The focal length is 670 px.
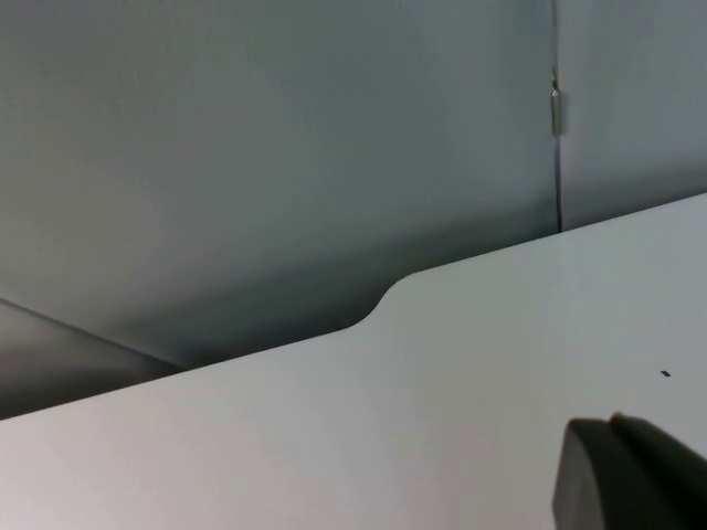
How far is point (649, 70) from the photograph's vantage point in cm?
37.6

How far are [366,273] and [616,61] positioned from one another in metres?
0.268

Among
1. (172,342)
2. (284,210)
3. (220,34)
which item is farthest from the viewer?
(172,342)

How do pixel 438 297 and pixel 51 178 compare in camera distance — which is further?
pixel 438 297

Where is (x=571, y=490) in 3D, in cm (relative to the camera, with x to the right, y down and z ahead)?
(3.7, 3.4, 11.3)

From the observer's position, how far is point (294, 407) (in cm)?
52.0

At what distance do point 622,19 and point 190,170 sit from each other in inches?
9.87

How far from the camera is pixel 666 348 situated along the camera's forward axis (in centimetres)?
45.0

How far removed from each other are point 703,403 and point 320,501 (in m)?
0.265

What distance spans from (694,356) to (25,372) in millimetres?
572

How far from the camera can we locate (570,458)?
0.115 metres

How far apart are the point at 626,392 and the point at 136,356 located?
43.7cm

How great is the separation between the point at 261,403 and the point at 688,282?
12.66 inches

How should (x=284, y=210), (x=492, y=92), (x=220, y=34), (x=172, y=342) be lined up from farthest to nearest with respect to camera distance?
(x=172, y=342) → (x=284, y=210) → (x=492, y=92) → (x=220, y=34)

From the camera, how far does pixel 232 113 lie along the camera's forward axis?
0.366m

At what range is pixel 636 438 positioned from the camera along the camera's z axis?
10.9 cm

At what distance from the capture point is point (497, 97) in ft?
1.257

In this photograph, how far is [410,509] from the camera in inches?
18.36

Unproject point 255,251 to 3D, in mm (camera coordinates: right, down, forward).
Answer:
(-74, -25, 513)

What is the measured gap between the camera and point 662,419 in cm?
43.7

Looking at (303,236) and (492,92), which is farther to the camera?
(303,236)

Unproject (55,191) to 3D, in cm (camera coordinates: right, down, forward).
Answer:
(-17.9, -5.6, 41.0)

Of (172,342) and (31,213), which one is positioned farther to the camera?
(172,342)
